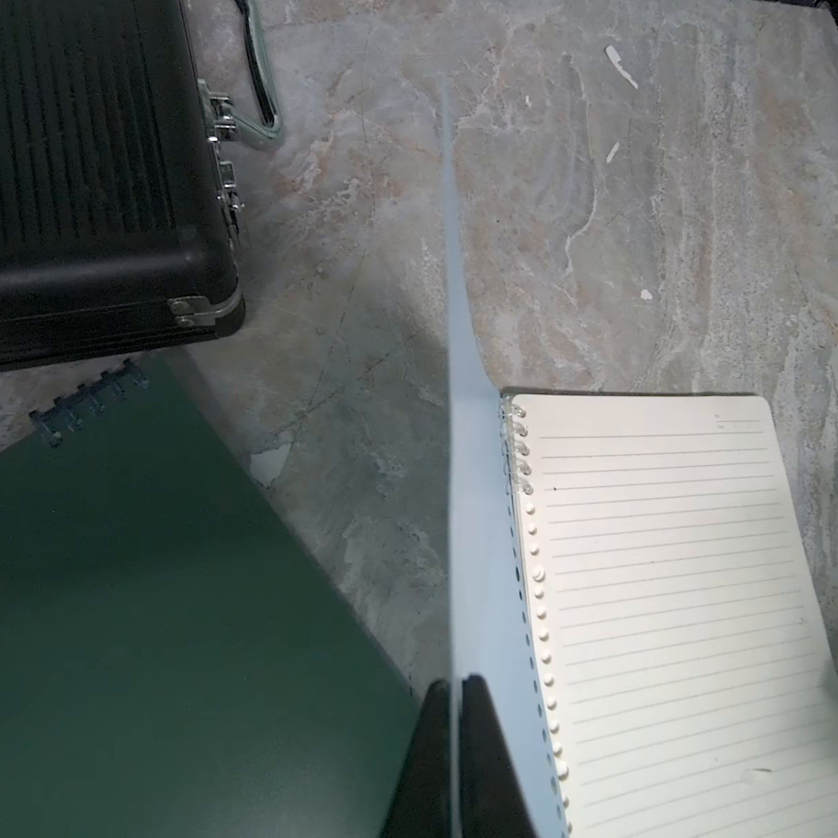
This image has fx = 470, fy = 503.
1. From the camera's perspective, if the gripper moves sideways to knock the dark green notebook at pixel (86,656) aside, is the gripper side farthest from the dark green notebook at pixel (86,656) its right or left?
Right
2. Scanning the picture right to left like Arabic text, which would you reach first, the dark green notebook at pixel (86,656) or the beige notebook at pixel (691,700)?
The beige notebook
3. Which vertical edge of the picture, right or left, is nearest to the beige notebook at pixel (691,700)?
Right
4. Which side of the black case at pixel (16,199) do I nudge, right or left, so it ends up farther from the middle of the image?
Right
